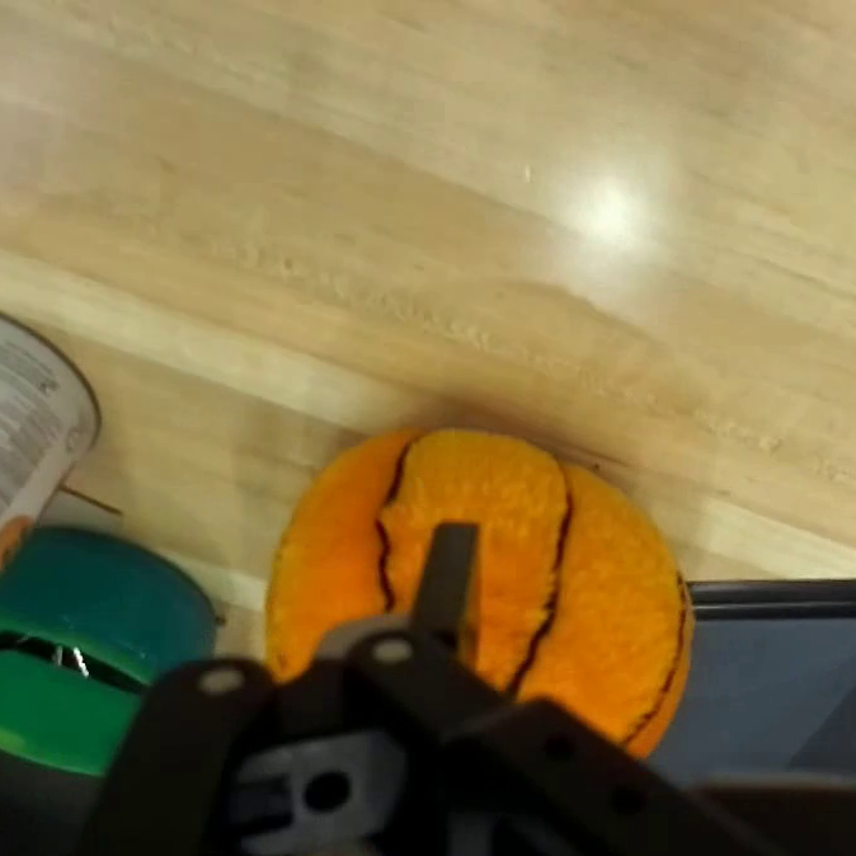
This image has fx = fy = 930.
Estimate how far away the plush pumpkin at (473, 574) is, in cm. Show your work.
True span ≈ 12.5 cm
Edge pixels: (284, 534), (692, 621)
Span in the image = √((692 - 284)² + (621 - 534)²) = 417 px
Distance from the camera = focal length · true span / span in the image = 930 · 12.5 / 417 = 27.9 cm
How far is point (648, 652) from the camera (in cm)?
26.5
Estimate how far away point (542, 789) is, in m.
0.08
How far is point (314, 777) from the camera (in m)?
0.11
